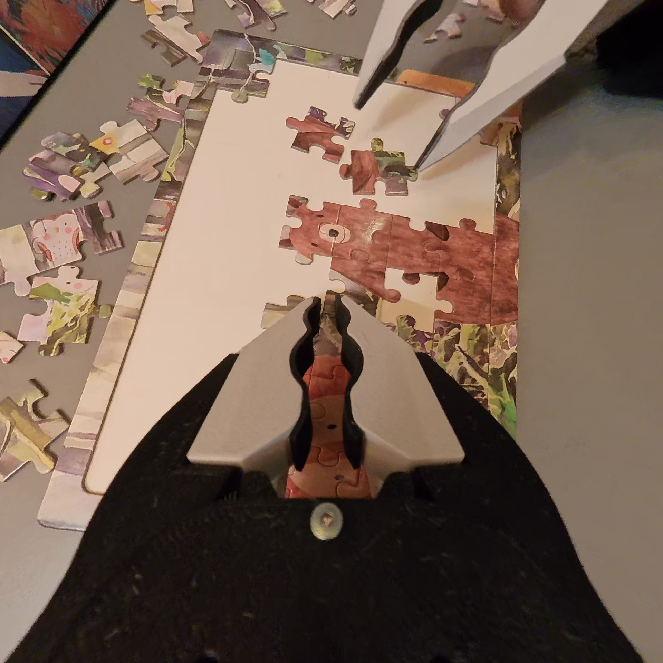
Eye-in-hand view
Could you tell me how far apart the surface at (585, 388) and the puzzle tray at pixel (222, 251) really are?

217 mm

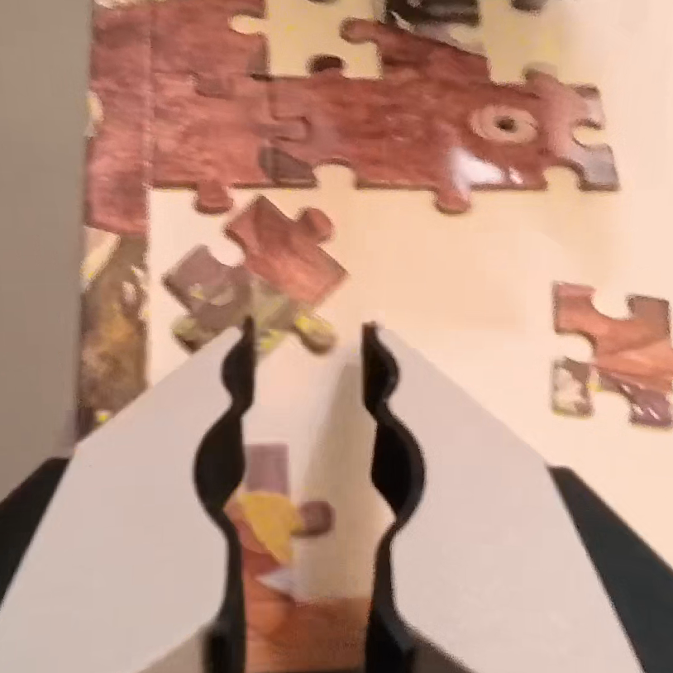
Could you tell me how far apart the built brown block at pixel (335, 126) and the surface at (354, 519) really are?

104 mm

